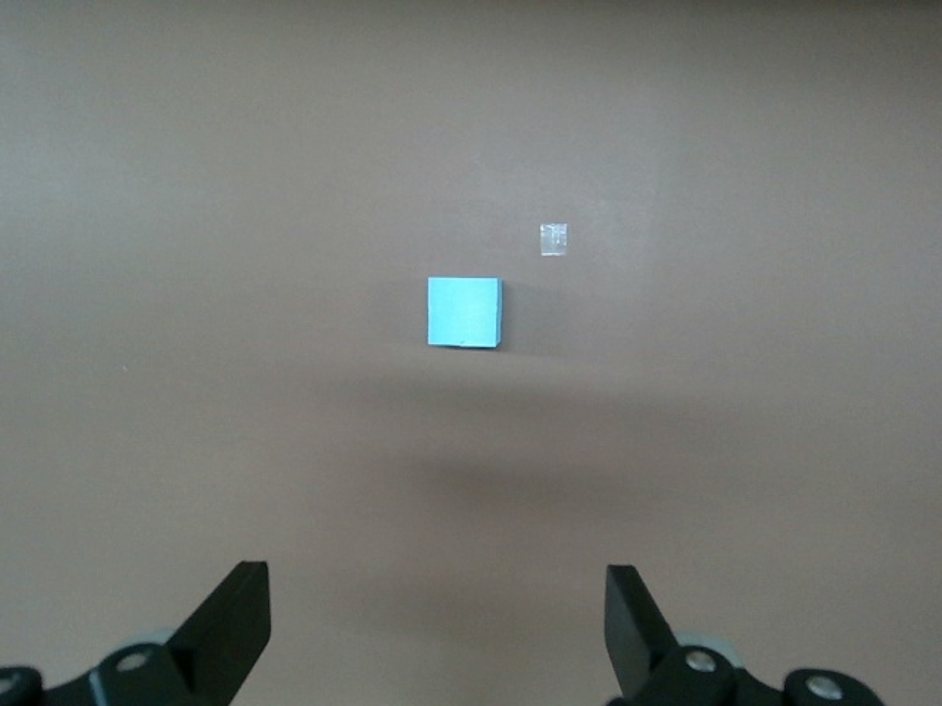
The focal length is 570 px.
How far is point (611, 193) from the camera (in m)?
0.533
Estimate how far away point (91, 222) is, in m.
0.593
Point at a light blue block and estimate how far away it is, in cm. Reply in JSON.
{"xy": [462, 302], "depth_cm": 53.7}
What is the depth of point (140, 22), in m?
0.556
